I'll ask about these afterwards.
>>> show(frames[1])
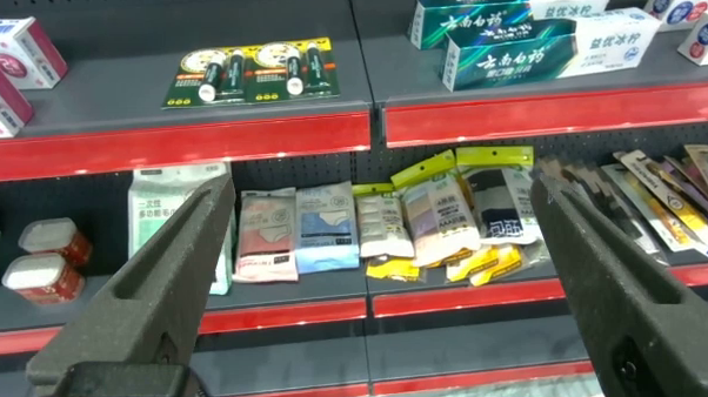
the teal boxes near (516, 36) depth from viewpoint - 38.0 centimetres
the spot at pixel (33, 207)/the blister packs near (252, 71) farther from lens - The spot at pixel (33, 207)
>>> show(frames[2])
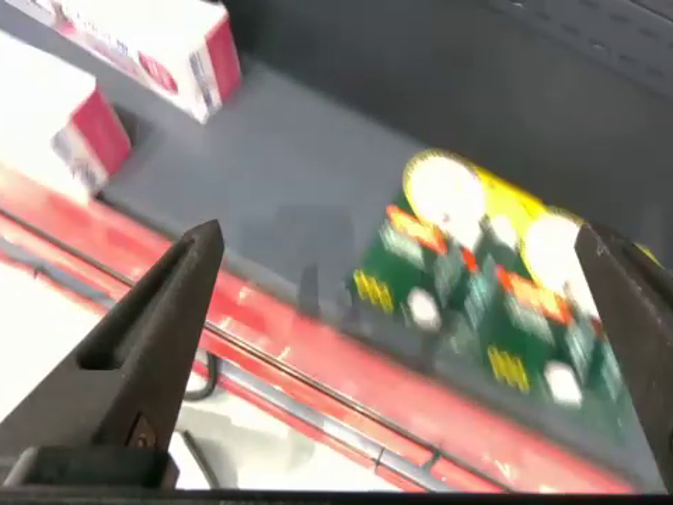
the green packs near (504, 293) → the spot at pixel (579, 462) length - 10.1 centimetres
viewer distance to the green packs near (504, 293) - 28.1 centimetres
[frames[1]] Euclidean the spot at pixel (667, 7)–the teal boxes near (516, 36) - 24.4 centimetres
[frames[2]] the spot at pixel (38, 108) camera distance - 23.3 centimetres
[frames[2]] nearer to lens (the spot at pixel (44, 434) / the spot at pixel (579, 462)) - The spot at pixel (44, 434)
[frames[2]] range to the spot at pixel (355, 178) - 30.4 centimetres
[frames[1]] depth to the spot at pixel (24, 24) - 39.6 centimetres
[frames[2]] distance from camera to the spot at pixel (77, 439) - 6.7 centimetres
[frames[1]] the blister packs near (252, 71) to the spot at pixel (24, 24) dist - 22.9 centimetres
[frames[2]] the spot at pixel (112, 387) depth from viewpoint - 7.5 centimetres
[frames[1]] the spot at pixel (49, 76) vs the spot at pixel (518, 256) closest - The spot at pixel (49, 76)
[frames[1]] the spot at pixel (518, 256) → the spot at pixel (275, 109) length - 48.8 centimetres
